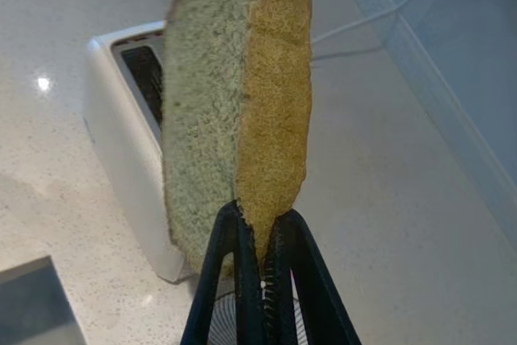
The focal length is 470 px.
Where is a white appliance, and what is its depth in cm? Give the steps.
Location: (123, 52)
Opposite edges: (119, 31), (146, 256)
Apparent size = √((146 − 119)² + (256 − 31)²) = 227 px
Physical size ≈ 22.7 cm
Distance from the camera = focal length × physical size ÷ apparent size = 470 × 22.7 ÷ 227 = 47.0 cm
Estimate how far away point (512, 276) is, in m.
0.672
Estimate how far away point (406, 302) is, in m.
0.616
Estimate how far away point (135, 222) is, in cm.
51.1
